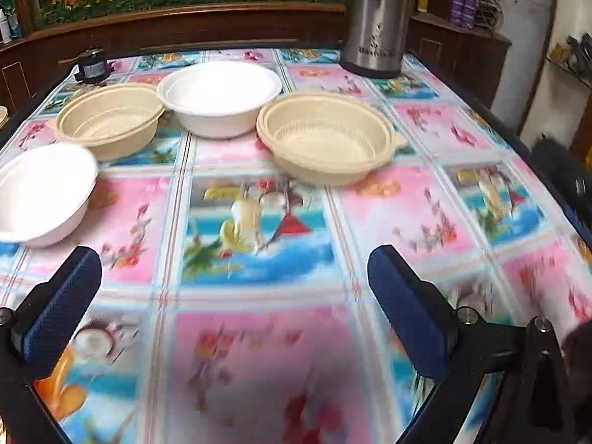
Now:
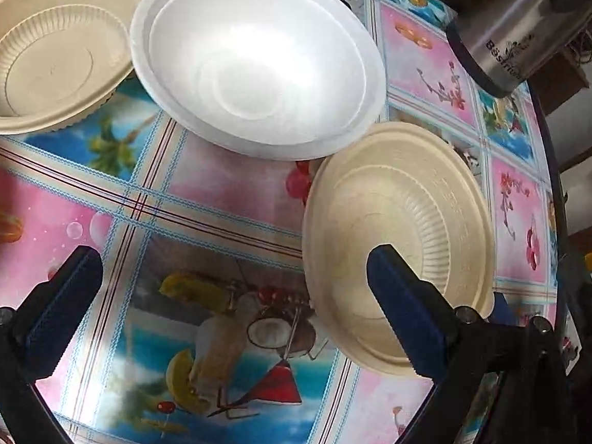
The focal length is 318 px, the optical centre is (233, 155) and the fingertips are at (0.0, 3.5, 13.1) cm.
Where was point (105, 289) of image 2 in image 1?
[174, 206]
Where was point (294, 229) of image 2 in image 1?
[268, 159]
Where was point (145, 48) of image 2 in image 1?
[167, 98]
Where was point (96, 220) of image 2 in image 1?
[161, 181]
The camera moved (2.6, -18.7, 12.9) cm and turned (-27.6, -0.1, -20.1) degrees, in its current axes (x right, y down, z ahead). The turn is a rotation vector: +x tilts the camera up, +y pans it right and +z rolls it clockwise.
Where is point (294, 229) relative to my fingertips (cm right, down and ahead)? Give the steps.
In image 1: (268, 159)
Lens distortion: small
Corrected for the turn = (268, 159) rotated by (27.6, 0.1, 20.1) degrees = (298, 12)
Disparity in y = 12 - 229 = -217 px
Pixels from centre = 12 - 155 = -143 px
Depth = (focal length · move down - pixels from centre · move ahead) / disparity = (318 · (-18.7) - (-143) · 12.9) / (-217) = (-5946.6 - (-1844.7)) / (-217) = -4101.9 / (-217) = 18.9 cm
Right of the camera ≈ 3.8 cm
Down from the camera ≈ 4.6 cm
From the fingertips = (right, down, depth) - fingertips = (3.8, 4.6, 18.9) - (0.0, 3.5, 13.1) = (3.8, 1.1, 5.8) cm
Between the fingers? no
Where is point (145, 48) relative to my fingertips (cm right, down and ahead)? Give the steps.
In image 1: (167, 98)
Lens distortion: small
Corrected for the turn = (167, 98) rotated by (27.6, 0.1, 20.1) degrees = (212, -115)
Disparity in y = -115 - 48 = -163 px
Pixels from centre = -115 - 155 = -270 px
Depth = (focal length · move down - pixels from centre · move ahead) / disparity = (318 · (-18.7) - (-270) · 12.9) / (-163) = (-5946.6 - (-3483)) / (-163) = -2463.6 / (-163) = 15.1 cm
Right of the camera ≈ -4.5 cm
Down from the camera ≈ -5.5 cm
From the fingertips = (right, down, depth) - fingertips = (-4.5, -5.5, 15.1) - (0.0, 3.5, 13.1) = (-4.5, -9.0, 2.0) cm
Between the fingers? no
